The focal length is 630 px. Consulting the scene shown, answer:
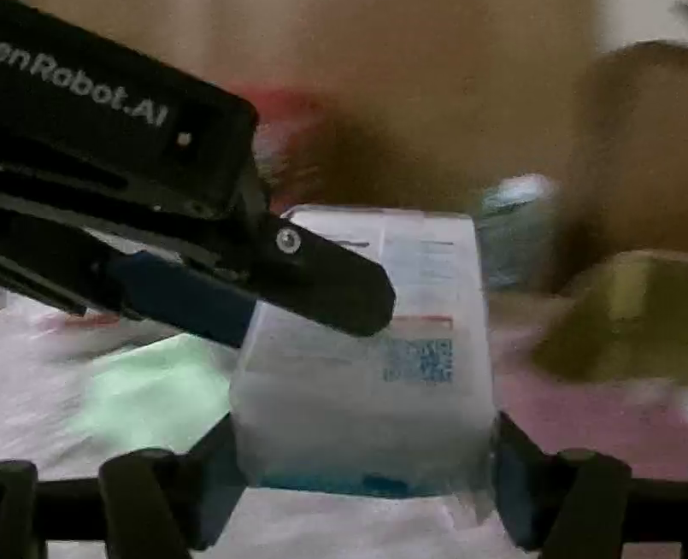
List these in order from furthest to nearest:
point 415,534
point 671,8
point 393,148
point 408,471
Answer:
point 393,148, point 671,8, point 415,534, point 408,471

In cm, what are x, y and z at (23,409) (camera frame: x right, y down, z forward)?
(-17.2, 7.0, 30.1)

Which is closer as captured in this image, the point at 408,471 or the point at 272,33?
the point at 408,471

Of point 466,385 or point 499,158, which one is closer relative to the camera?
point 466,385

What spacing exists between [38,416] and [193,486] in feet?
0.816

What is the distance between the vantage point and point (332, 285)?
4.99 inches

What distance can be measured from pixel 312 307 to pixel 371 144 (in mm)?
487

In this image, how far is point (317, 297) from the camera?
126mm

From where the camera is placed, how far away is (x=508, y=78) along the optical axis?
52.4 centimetres

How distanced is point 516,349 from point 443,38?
0.342 m

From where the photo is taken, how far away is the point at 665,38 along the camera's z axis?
46.7 centimetres

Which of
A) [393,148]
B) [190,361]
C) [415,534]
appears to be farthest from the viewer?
[393,148]

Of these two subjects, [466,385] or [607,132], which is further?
[607,132]

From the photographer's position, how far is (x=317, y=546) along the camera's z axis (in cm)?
22.0

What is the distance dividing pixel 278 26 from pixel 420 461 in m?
0.574

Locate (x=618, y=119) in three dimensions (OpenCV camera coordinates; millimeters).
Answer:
(233, -137, 488)

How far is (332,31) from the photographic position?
0.582 metres

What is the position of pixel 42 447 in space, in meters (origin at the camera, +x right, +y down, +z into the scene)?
(-0.145, 0.081, 0.269)

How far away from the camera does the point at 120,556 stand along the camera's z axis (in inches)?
2.60

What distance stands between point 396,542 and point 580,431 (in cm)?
8.1

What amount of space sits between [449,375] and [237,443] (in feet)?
0.145

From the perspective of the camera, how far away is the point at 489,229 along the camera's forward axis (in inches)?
19.78

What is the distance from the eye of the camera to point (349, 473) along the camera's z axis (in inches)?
4.65
